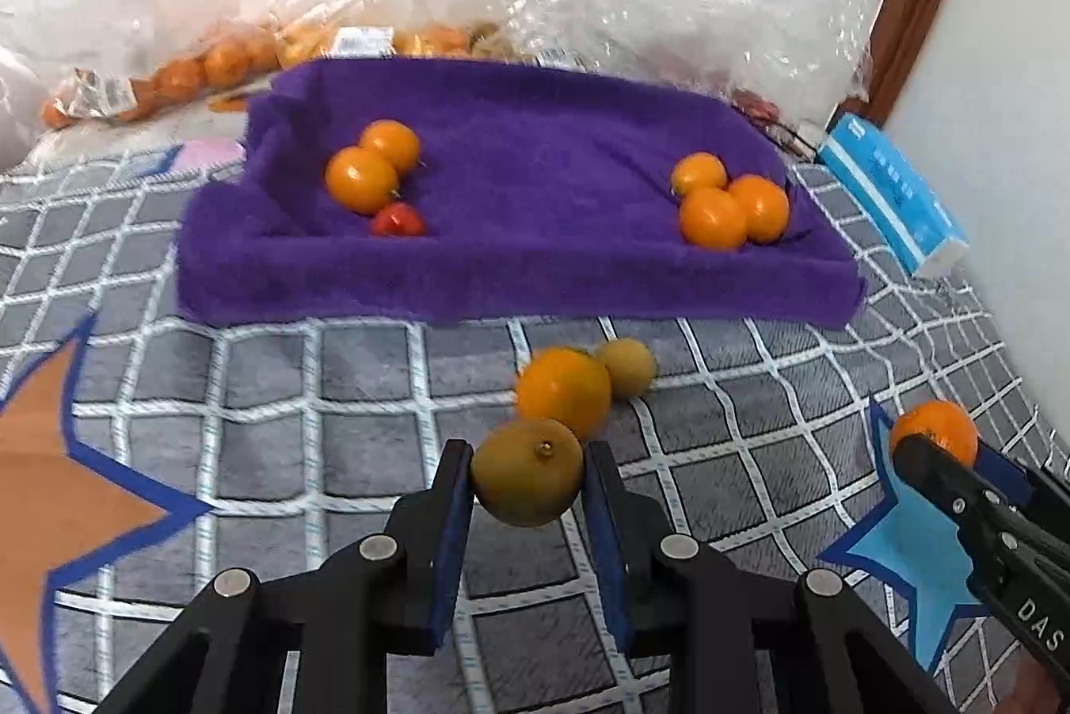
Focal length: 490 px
If you stuck a marker halfway between the small red fruit at (399, 219) and the small yellow-green fruit at (628, 362), which side of the marker would the small red fruit at (399, 219) be on, left or right?
Answer:
left
Suppose the picture is drawn on a screen starting at its top row. Which shows up first, the small yellow-green fruit at (628, 362) or the small red fruit at (399, 219)?
Answer:
the small red fruit
Reading the photo as a north-up map, which of the kiwi-like brown-green fruit at (527, 469) or the small red fruit at (399, 219) would you reach first when walking in from its southern edge?
Answer:
the kiwi-like brown-green fruit
Which way would a fan aimed from the small yellow-green fruit at (628, 362) at the small red fruit at (399, 219) push the air, right or left as seen by the camera?
Answer:
left
Someone ordered these by distance from the lens, farthest first: the kiwi-like brown-green fruit at (527, 469), then the small red fruit at (399, 219). Is that correct or wrong?
Answer:
wrong
Which would a lidar pulse from the camera bounce back from later: the kiwi-like brown-green fruit at (527, 469) or the small red fruit at (399, 219)?
Answer:
the small red fruit
